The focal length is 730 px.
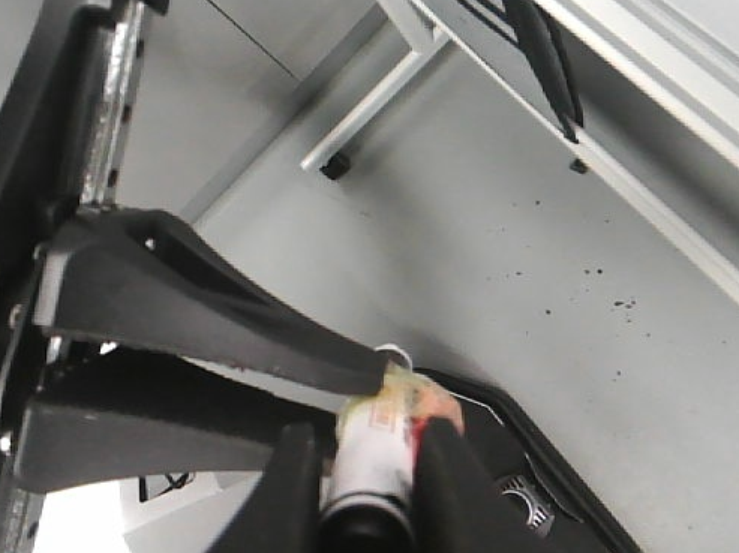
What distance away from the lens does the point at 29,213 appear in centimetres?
16.1

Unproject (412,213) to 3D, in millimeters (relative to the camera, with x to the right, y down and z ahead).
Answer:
(75, -108, 1260)

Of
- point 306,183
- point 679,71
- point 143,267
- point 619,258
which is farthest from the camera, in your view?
point 306,183

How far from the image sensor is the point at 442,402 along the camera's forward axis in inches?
5.97

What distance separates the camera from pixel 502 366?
1138mm

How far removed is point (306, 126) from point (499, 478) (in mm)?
729

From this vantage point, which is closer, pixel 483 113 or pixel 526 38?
pixel 526 38

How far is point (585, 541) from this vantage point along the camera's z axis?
3.286ft

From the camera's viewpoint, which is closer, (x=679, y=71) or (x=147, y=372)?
(x=147, y=372)

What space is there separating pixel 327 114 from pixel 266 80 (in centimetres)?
16.8

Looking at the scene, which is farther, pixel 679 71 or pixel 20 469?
pixel 679 71

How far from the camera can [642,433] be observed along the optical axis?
1.035 meters

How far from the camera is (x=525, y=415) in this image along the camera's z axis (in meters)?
1.100

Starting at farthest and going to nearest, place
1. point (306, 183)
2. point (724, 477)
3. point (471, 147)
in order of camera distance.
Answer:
1. point (306, 183)
2. point (471, 147)
3. point (724, 477)

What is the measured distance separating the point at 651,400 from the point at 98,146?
1.005m

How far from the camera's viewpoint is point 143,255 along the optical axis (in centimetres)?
15.4

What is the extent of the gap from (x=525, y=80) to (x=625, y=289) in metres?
0.533

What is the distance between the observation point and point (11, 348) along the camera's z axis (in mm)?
160

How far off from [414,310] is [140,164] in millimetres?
510

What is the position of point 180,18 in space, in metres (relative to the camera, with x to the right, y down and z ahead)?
(-0.262, -0.358, 1.026)

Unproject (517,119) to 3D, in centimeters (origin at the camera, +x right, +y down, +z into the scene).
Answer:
(24.5, -26.0, 121.6)

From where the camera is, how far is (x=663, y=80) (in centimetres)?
35.0

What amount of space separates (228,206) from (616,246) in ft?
2.377
